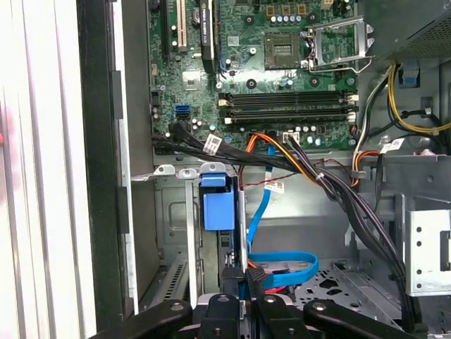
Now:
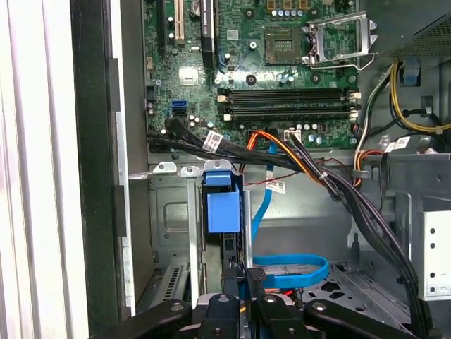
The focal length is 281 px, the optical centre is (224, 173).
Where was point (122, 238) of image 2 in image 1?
[125, 235]
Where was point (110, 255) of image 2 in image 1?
[115, 250]
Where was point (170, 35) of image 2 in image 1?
[174, 43]
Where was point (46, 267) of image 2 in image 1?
[60, 262]
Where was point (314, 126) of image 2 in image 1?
[313, 128]
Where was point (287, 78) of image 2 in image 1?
[287, 82]
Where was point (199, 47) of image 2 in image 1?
[200, 54]
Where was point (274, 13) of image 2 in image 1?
[273, 19]
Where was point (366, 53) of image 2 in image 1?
[364, 56]
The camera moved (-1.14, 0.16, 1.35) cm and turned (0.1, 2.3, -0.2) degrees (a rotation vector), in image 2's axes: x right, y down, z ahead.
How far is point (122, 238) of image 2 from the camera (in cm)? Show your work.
Same point in image 1: (125, 235)
Lens distortion: small
Without the rotation = (125, 235) rotated by (-0.1, -2.3, 0.2) degrees = (112, 236)
Shift in x = 112 - 122 = -10 px
Pixels from centre = 112 - 224 = -112 px
Depth = (focal length × move right - pixels from centre × move ahead) / shift = (281 × (-1.14) - (-112) × 1.35) / (-10) = (-320.34 - (-151.2)) / (-10) = -169.14 / (-10) = 16.9 cm
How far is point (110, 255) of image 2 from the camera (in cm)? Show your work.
Same point in image 1: (115, 250)
Lens distortion: small
Without the rotation = (115, 250) rotated by (-0.1, -2.3, 0.2) degrees = (101, 251)
Shift in x = 101 - 110 = -9 px, too small to triangulate
Estimated depth ≈ 16.7 cm
